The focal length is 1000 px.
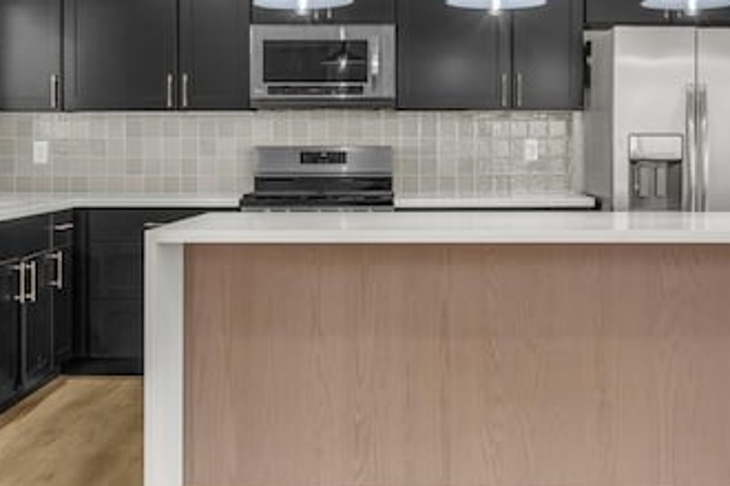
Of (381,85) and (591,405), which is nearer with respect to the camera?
(591,405)

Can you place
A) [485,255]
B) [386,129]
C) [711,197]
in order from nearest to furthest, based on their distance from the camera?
[485,255] < [711,197] < [386,129]

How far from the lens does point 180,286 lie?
328 cm

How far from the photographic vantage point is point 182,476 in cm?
338

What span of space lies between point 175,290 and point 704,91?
278cm

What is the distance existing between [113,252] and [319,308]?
2166 mm

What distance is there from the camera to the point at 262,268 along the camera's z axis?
10.9ft

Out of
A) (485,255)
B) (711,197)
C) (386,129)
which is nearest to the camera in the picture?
(485,255)

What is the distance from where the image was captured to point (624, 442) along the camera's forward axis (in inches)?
131

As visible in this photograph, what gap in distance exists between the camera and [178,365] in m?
3.28

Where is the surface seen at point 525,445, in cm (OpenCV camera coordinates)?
(53, 66, 335)

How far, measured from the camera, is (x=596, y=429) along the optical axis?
10.9 ft

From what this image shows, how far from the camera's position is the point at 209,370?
335 centimetres

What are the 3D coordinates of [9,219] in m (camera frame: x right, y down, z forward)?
(-1.50, -0.10, 4.30)

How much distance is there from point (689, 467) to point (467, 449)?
0.73m

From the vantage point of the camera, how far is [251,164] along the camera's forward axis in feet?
18.5

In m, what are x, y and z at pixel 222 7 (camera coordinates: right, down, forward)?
(-0.76, -1.26, 5.29)

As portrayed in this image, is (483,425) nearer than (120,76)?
Yes

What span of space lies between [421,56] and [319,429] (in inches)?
99.3

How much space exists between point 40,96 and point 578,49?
2.88 m

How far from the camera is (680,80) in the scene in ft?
15.3

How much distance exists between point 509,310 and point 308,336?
0.67 metres

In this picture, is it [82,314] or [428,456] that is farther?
[82,314]
